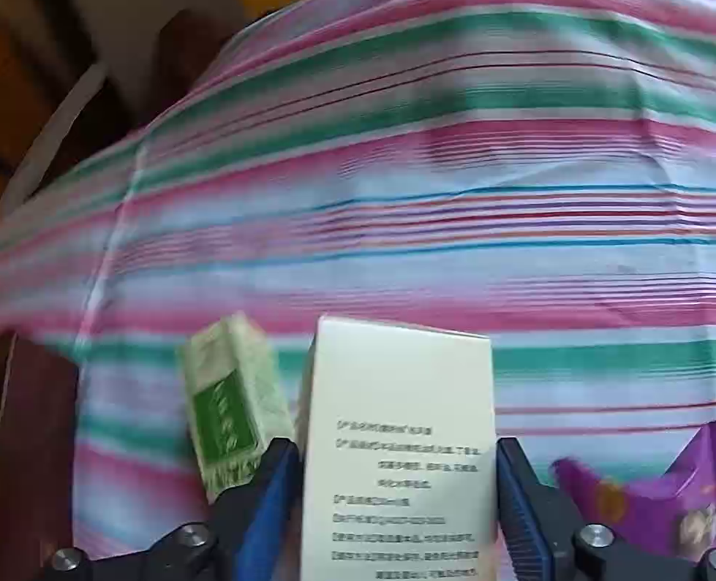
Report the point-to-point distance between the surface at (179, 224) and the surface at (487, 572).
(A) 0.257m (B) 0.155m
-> (A)
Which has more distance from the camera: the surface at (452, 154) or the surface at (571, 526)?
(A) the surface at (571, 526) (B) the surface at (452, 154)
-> (B)
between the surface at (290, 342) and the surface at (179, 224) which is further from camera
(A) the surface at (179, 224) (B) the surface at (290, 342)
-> (A)
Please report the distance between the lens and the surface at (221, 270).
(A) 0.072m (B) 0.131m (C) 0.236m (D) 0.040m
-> (C)
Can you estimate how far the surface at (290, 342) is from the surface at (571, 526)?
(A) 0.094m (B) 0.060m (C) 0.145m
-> (C)
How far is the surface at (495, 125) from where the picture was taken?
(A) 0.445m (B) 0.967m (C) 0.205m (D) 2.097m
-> (C)
